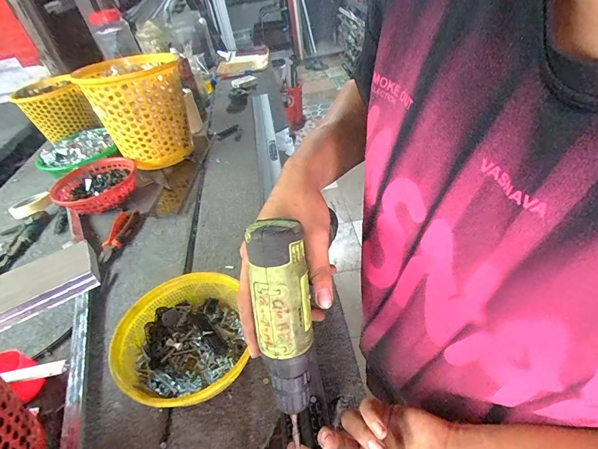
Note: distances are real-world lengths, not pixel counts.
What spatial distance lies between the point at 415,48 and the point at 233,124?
0.90 meters

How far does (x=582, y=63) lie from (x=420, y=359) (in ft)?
0.92

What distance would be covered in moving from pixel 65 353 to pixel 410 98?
58.5 cm

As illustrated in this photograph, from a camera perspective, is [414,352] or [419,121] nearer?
[419,121]

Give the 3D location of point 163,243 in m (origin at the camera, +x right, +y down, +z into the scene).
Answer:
(-0.281, 0.039, 0.677)

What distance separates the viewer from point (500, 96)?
194 mm

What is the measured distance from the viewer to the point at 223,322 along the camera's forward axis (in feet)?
1.64

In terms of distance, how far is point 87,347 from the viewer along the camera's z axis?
19.55 inches

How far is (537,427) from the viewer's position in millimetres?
269

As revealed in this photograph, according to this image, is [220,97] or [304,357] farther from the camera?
[220,97]

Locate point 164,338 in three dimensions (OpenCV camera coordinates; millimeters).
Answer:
(-192, 163, 467)

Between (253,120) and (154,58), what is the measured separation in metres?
0.33

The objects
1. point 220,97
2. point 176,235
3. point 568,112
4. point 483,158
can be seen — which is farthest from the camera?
point 220,97

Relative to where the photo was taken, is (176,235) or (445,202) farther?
(176,235)

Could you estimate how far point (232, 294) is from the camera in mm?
517

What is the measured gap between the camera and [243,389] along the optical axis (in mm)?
441

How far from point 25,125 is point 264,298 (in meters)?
1.70

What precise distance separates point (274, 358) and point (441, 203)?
0.19m

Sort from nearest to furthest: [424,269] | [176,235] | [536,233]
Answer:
[536,233] < [424,269] < [176,235]

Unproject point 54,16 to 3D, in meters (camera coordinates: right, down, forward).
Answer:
(-1.586, -1.349, 2.117)

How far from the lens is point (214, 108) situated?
4.055 feet

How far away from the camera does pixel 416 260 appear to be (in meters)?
0.29

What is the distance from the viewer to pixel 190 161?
90.8 centimetres
